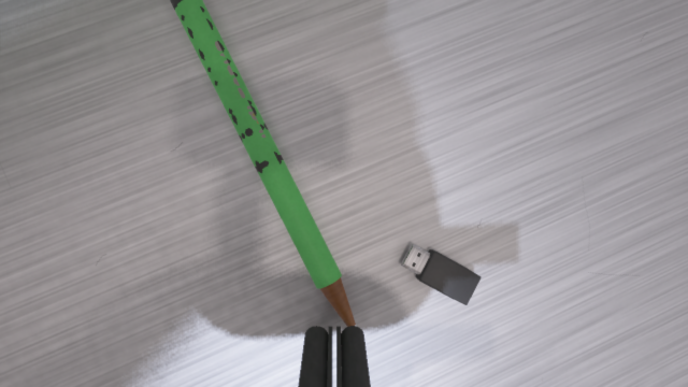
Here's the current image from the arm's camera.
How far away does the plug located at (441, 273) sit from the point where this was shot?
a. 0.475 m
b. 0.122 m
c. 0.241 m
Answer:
b
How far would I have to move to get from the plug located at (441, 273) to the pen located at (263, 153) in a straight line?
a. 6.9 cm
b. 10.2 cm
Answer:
a
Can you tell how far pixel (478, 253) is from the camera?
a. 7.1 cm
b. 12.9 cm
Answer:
b
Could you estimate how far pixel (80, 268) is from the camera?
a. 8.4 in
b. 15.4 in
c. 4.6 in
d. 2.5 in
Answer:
c
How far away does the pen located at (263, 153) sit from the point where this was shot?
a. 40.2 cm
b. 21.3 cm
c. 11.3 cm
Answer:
c
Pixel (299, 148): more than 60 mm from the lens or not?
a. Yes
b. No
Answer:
a
